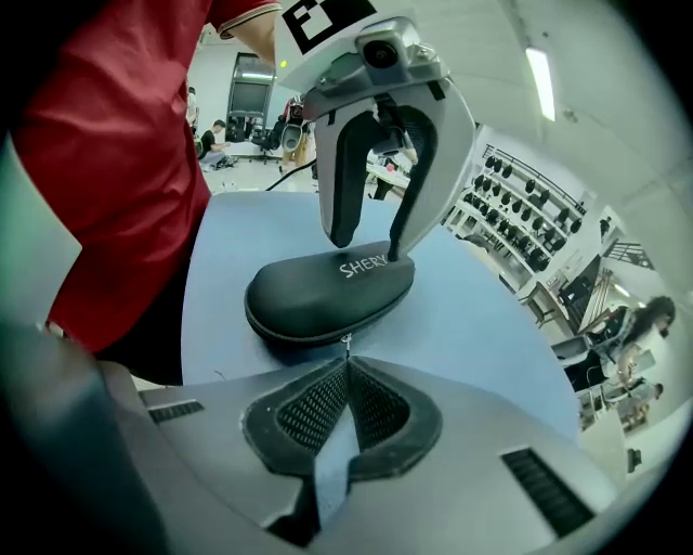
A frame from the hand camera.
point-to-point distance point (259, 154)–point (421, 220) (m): 4.7
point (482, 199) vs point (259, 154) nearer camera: point (482, 199)
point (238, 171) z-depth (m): 2.4
